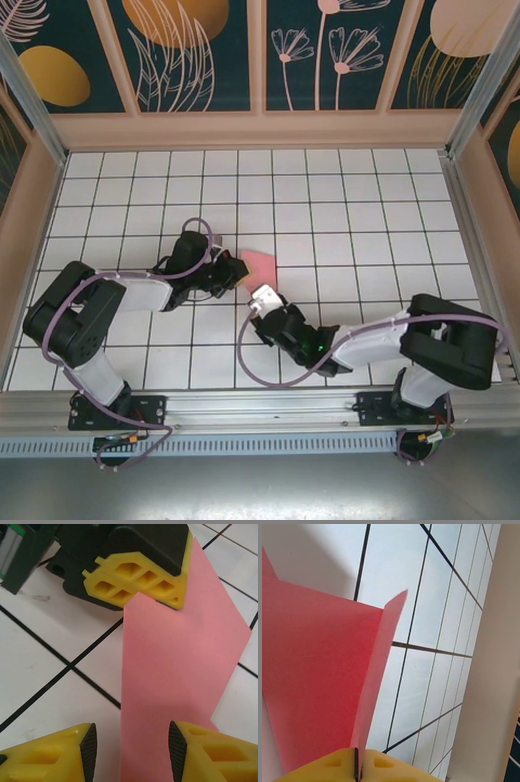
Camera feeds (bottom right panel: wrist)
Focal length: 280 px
Q1. Compared with point <423, 610>, is the wedge at <306, 673> farther from the camera? Return a boolean.
A1. false

Q2. From the camera, how far is point <414, 598> in m? Answer in a sentence.
A2. Point <414, 598> sits 0.252 m from the camera.

Q3. nearer the camera? point <475, 647> or point <288, 620>
Answer in a sentence.
A3. Weighing point <475, 647> against point <288, 620> for camera distance, the nearer is point <288, 620>.

